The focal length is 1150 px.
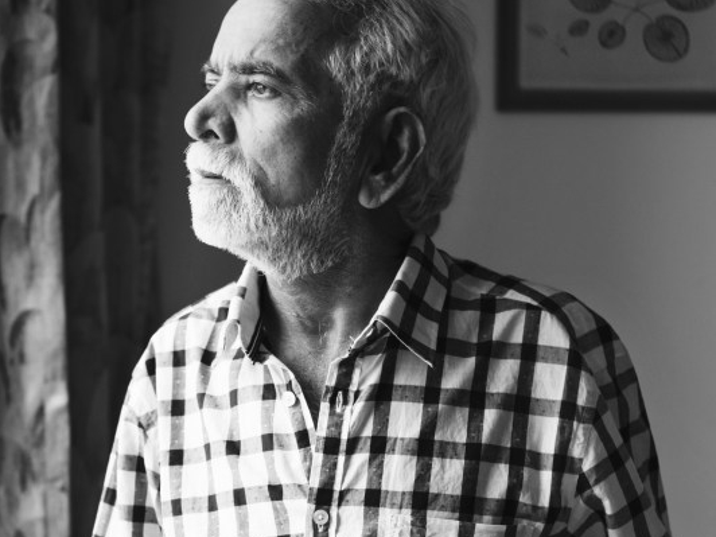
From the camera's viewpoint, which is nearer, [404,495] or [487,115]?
[404,495]

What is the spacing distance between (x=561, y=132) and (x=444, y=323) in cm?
148

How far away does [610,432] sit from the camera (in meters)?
1.03

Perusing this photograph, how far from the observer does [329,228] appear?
3.48 ft

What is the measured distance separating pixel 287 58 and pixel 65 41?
940 mm

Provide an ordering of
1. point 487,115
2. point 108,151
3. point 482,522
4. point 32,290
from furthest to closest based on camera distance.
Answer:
point 487,115 > point 108,151 > point 32,290 > point 482,522

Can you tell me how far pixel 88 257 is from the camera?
1.91m

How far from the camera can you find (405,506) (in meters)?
1.01

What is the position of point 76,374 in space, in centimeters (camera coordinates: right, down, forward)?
(-49, 18, 194)

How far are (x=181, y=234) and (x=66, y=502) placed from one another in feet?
2.74

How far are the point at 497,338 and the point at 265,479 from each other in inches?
9.7

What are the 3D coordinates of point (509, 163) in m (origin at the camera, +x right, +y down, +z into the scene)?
(0.31, -0.22, 2.48)

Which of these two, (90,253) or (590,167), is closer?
(90,253)

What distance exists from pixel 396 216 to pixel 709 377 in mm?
1561

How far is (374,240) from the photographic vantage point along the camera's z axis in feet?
3.62

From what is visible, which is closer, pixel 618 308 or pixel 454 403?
pixel 454 403

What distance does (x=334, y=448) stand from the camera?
3.33ft

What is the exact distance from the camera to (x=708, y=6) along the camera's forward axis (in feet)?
8.12

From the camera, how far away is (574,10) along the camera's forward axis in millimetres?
2468

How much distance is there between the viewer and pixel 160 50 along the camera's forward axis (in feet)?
7.49

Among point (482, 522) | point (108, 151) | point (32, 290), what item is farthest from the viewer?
point (108, 151)

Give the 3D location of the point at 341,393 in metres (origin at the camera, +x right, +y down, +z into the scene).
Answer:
(-0.02, 0.11, 1.04)

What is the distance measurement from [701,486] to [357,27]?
174 centimetres
